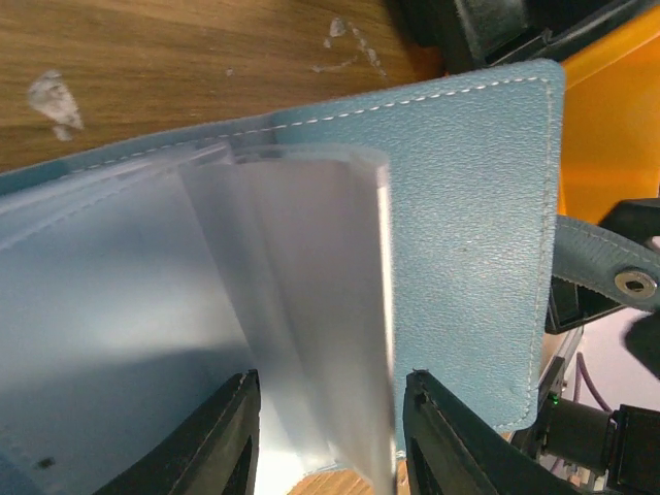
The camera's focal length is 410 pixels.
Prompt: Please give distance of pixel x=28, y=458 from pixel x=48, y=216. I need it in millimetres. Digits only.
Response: 43

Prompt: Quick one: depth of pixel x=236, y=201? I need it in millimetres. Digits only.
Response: 87

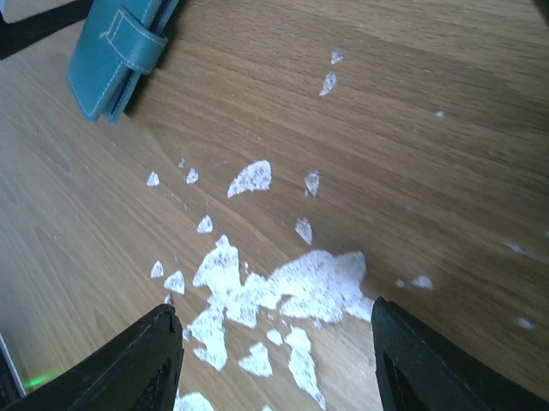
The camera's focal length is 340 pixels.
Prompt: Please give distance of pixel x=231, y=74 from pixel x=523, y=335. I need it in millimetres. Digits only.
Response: 152

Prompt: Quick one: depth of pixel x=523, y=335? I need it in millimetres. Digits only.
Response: 93

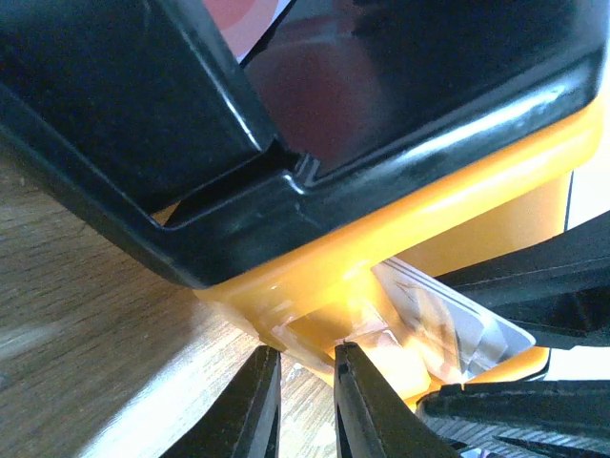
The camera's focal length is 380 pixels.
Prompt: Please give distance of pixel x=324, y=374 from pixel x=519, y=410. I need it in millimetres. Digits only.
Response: 43

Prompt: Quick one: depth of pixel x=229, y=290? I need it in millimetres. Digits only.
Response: 59

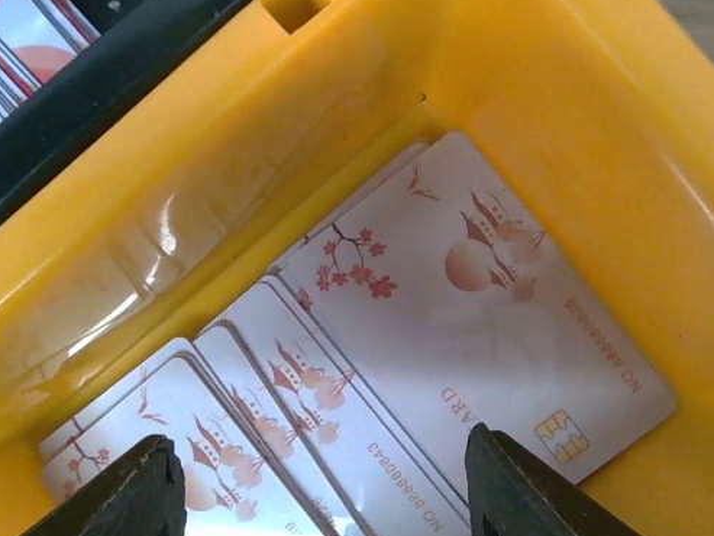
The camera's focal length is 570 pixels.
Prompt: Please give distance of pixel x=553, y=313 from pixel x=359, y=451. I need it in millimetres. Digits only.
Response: 58

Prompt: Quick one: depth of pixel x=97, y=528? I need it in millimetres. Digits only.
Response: 64

